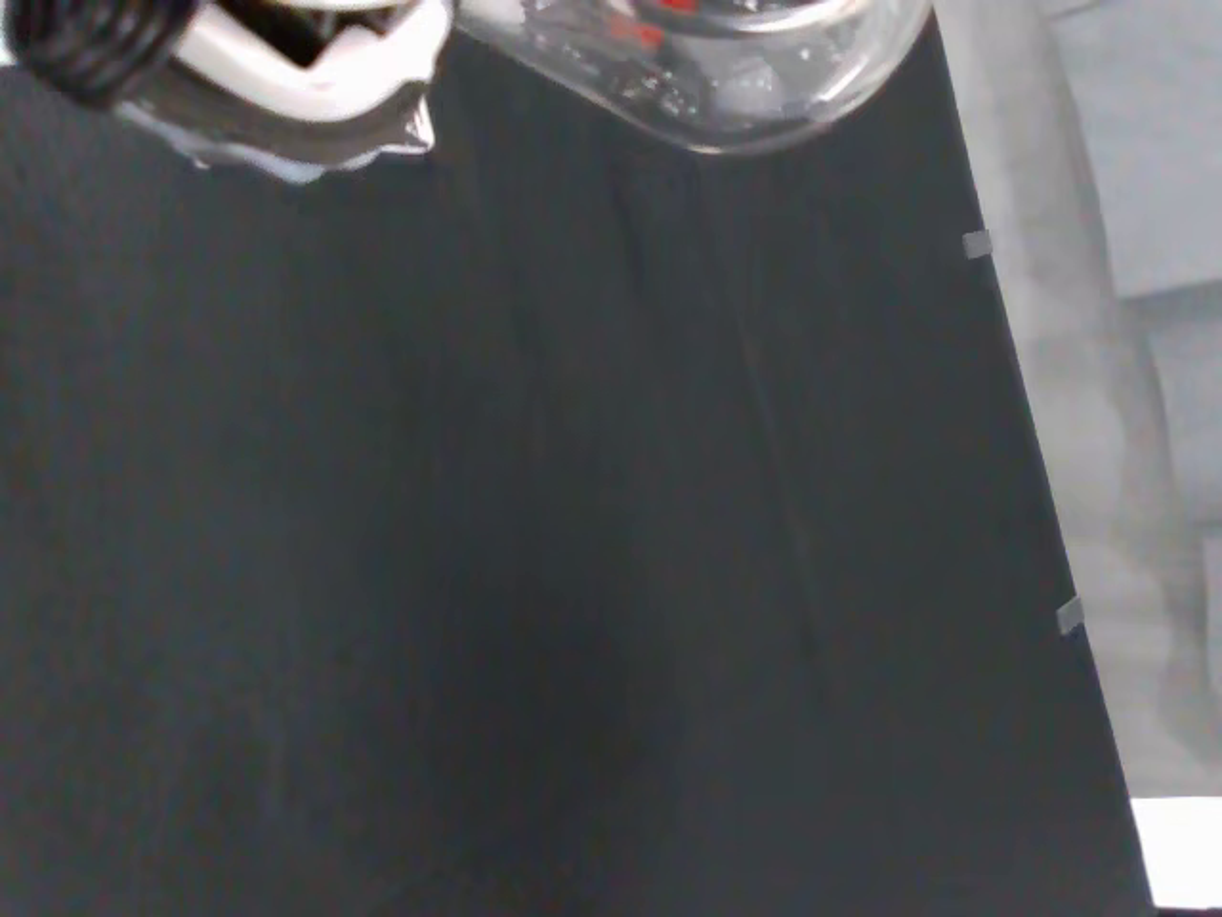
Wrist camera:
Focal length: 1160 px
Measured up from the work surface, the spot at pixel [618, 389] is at 0.0 centimetres.
